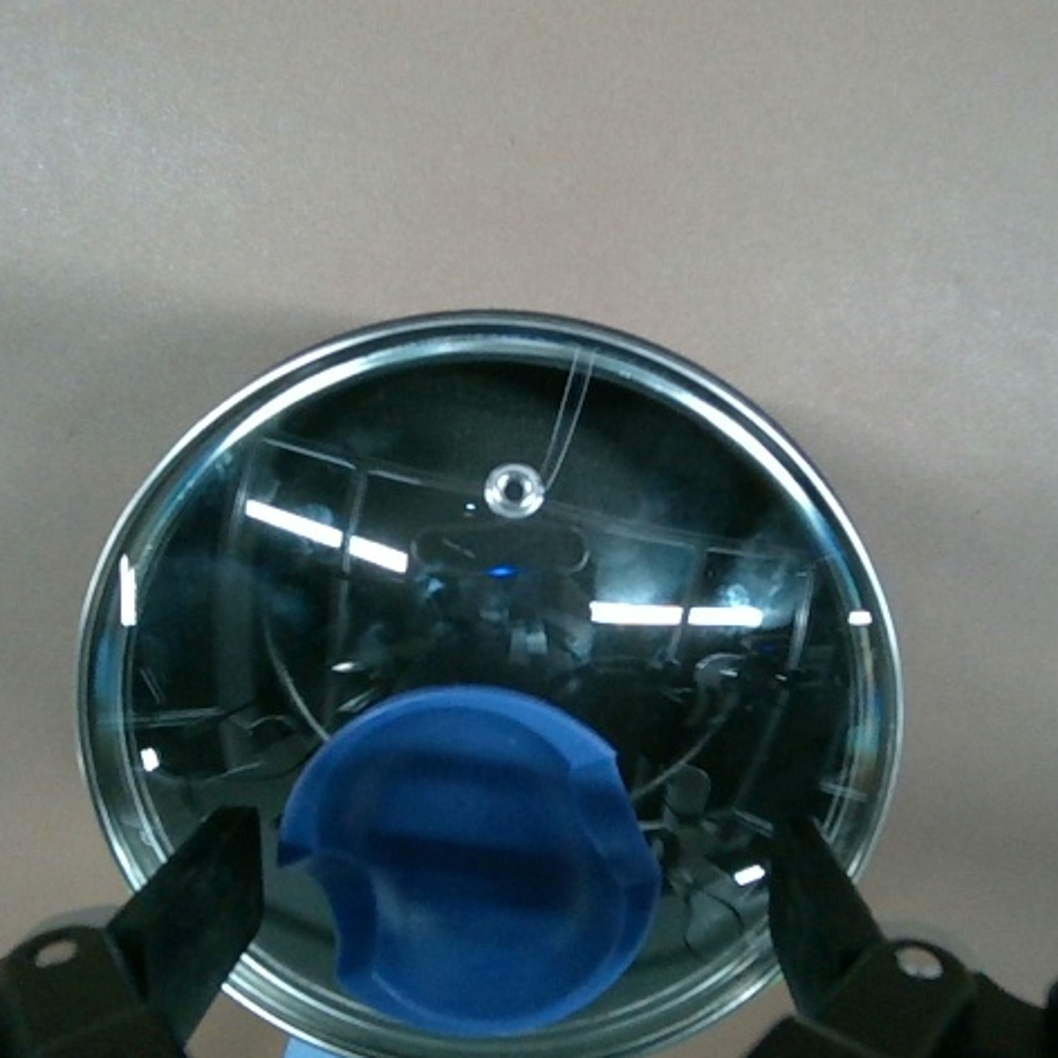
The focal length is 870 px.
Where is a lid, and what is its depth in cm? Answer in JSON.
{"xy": [458, 505], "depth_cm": 17.3}
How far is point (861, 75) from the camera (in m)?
0.233
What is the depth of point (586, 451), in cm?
17.1
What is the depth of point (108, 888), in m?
0.282
